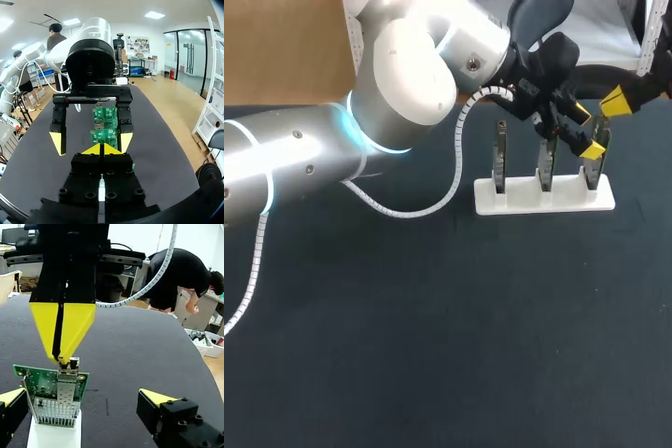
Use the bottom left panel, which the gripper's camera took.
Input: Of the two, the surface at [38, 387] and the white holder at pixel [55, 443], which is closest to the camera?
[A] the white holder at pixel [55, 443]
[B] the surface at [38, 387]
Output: [B]
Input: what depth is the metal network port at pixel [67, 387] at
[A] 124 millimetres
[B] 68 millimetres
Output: [A]
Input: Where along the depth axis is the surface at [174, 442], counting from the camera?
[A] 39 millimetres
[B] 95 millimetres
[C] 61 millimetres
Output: [C]
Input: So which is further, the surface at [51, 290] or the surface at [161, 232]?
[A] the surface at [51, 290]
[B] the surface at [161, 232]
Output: [B]
